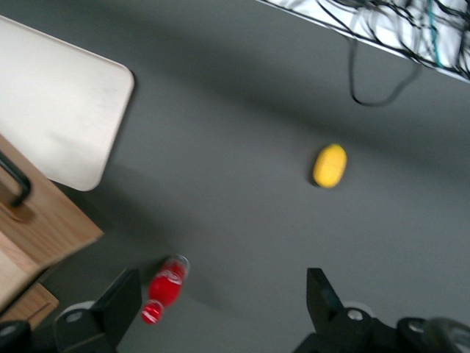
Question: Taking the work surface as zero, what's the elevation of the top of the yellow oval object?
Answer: approximately 1.8 in

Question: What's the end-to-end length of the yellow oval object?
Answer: approximately 3.6 in

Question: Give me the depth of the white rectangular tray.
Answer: approximately 22.5 in

